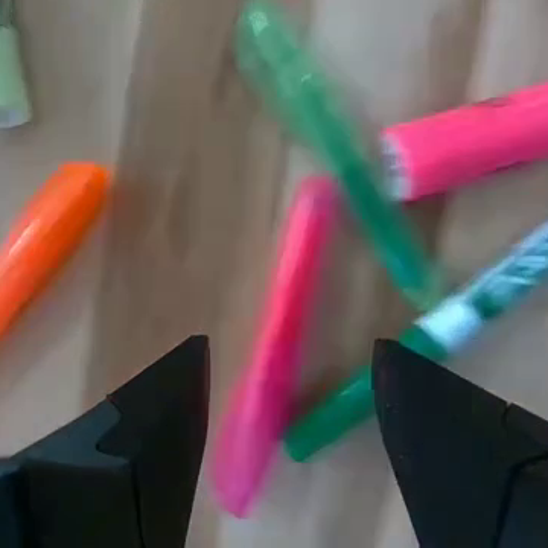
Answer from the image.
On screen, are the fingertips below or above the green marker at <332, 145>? In the picture, the fingertips are below the green marker at <332, 145>.
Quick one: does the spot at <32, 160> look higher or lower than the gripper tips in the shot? The spot at <32, 160> is higher in the shot.
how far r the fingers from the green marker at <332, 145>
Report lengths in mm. That's about 56 mm.
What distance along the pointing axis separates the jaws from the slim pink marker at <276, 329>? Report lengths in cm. 1.9 cm or so.
